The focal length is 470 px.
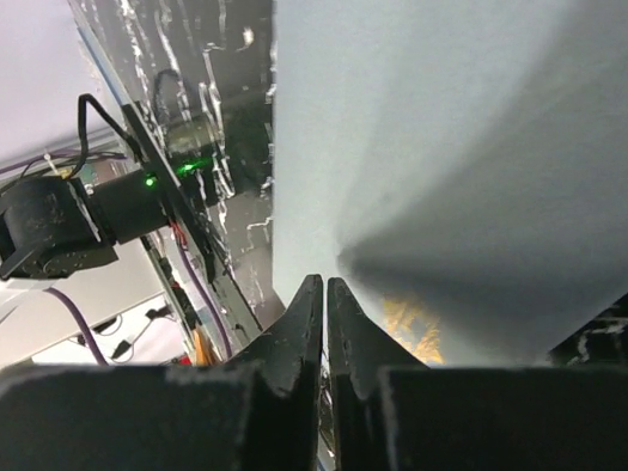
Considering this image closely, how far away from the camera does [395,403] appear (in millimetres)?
33

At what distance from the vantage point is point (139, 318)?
316.9 cm

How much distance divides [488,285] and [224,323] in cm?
47.7

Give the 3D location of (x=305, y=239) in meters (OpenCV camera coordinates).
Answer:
(-0.003, 0.002, 0.196)

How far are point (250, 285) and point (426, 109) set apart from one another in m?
0.262

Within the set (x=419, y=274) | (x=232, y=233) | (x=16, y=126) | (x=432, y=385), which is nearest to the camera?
(x=432, y=385)

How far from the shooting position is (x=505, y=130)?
0.267ft

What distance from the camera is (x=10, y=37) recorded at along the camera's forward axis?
579 millimetres

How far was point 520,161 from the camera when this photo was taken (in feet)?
0.267

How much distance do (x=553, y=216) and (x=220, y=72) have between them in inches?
6.36

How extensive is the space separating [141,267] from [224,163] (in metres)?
2.265

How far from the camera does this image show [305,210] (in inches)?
7.16

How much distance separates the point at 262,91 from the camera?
0.560 feet

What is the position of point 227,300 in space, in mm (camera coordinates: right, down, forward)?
(-81, 61, 448)

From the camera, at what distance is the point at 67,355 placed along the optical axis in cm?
292.1

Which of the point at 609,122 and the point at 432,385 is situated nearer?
the point at 432,385

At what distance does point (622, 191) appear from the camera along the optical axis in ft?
0.221

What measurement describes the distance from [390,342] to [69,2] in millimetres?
665

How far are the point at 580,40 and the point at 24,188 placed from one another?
1.472ft

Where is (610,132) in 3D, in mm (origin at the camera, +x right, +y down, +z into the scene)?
(43, -15, 65)

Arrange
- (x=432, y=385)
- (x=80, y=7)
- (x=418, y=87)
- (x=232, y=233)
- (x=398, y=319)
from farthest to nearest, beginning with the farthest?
(x=80, y=7) > (x=232, y=233) > (x=398, y=319) > (x=418, y=87) > (x=432, y=385)

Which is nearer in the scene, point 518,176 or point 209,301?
point 518,176

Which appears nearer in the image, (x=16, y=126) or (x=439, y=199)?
(x=439, y=199)
